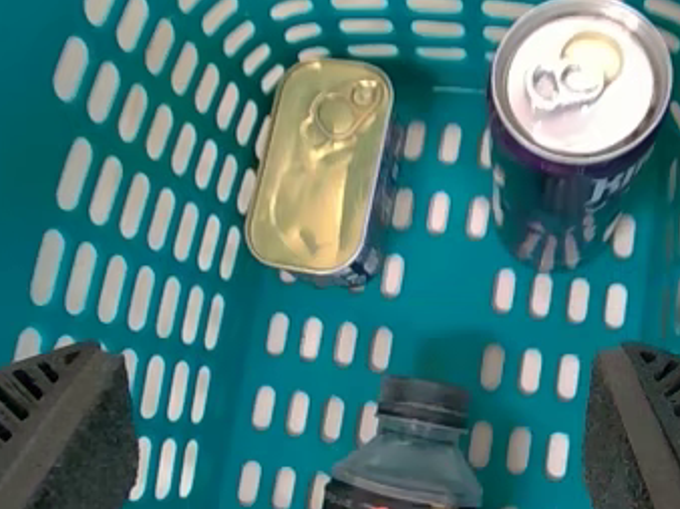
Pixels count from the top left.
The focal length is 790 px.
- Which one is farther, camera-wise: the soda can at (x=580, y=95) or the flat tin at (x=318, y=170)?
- The flat tin.
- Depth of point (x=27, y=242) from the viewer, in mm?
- 267 mm.
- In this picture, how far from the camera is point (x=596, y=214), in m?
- 0.282 m.
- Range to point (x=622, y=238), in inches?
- 14.8 in.
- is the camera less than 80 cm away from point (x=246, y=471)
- Yes.
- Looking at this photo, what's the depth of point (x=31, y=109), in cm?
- 26.5 cm.
